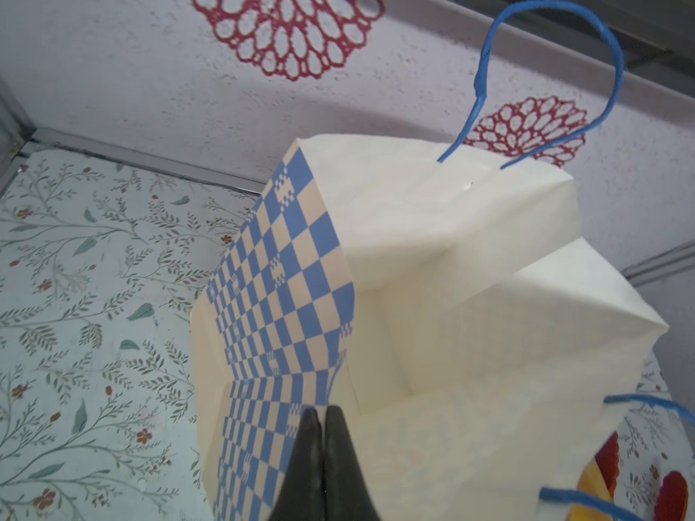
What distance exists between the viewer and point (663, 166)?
1.509 ft

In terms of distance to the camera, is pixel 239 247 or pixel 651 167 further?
pixel 651 167

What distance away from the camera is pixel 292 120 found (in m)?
0.41

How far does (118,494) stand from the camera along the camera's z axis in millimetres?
282

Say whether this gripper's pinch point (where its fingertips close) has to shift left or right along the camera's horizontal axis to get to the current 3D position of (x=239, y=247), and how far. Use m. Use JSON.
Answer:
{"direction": "left", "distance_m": 0.052}

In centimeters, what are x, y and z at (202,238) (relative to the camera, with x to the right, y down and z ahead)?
(-21.7, -3.0, 41.8)

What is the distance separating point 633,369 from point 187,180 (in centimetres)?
54.7

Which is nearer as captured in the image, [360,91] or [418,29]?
[418,29]

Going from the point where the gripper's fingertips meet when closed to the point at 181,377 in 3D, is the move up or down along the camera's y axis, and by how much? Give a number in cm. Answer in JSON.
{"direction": "down", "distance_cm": 8.3}

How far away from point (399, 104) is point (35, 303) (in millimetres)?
509

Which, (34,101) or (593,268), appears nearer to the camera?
(593,268)

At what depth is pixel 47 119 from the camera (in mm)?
416

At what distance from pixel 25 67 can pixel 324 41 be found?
39.8 cm

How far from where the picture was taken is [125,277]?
36.5 cm

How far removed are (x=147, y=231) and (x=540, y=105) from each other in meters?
0.55

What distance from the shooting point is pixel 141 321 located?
1.150ft

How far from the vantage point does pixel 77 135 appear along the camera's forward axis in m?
0.43

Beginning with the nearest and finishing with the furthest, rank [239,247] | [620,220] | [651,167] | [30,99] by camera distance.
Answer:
[239,247]
[30,99]
[651,167]
[620,220]

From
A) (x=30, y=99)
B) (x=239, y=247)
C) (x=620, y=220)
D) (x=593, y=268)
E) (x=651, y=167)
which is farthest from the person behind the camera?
(x=620, y=220)

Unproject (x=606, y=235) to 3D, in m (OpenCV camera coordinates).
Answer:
(0.498, -0.045, 0.608)

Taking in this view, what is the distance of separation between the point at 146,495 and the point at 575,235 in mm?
461

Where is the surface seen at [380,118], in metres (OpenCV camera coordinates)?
(0.044, -0.185, 0.409)

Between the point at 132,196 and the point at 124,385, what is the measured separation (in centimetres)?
25.2

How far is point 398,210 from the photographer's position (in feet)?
0.74

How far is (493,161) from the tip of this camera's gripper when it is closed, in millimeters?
212

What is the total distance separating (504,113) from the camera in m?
0.40

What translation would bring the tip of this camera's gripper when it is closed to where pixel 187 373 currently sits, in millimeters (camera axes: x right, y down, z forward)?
(-188, 79, 250)
